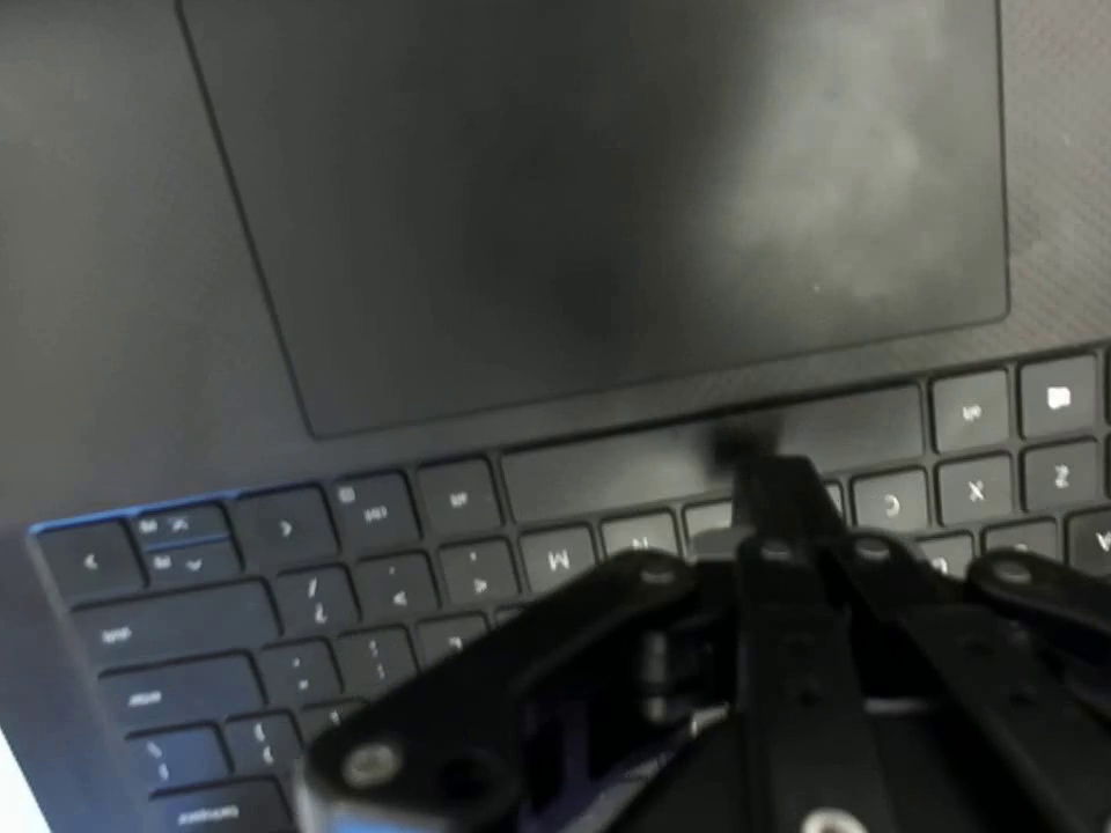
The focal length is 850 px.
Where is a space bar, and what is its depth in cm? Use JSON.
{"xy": [644, 466], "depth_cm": 18.1}
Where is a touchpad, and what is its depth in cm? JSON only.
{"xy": [582, 198], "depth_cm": 16.3}
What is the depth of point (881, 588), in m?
0.12
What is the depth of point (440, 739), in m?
0.09
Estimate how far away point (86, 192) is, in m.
0.16
